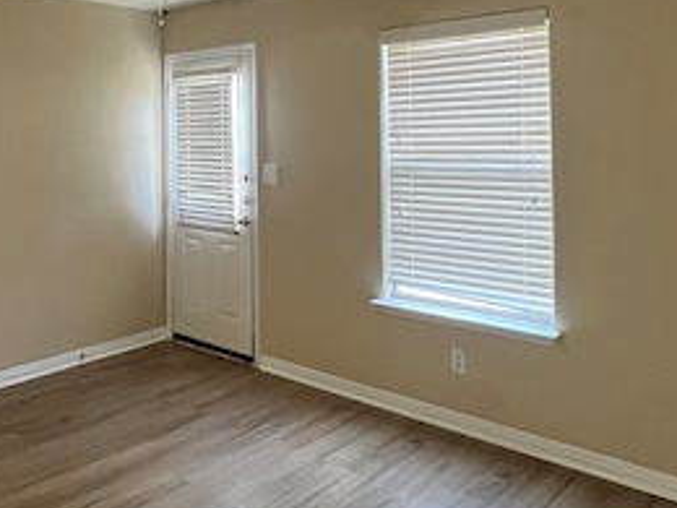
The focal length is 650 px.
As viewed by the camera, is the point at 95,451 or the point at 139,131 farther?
the point at 139,131

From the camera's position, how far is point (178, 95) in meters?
4.86

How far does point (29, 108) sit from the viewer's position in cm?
405

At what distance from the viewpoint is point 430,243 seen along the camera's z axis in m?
3.86

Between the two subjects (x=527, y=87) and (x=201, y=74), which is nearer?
(x=527, y=87)

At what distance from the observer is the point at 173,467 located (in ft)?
10.8

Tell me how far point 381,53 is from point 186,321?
259 cm

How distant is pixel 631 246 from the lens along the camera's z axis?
3234 millimetres

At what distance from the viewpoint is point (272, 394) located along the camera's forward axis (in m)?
4.24

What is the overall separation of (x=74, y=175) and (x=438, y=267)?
2543 mm

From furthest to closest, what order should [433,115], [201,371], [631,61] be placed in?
[201,371] → [433,115] → [631,61]

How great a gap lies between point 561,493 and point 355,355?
1.31 metres

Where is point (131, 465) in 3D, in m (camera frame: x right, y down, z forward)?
(-1.03, 0.99, 3.29)

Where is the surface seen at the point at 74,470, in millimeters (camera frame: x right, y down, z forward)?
(-1289, 1007, 3207)

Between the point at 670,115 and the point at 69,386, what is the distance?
366 cm

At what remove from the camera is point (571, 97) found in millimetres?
3241

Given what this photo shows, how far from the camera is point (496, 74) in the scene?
346cm

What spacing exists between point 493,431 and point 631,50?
200cm

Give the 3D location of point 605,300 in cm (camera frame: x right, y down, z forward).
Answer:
(118, 17, 334)

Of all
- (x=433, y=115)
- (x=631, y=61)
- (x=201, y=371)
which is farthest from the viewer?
(x=201, y=371)

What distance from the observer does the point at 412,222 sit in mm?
3902

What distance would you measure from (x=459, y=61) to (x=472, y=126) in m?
0.36

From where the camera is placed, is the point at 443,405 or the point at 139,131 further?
the point at 139,131
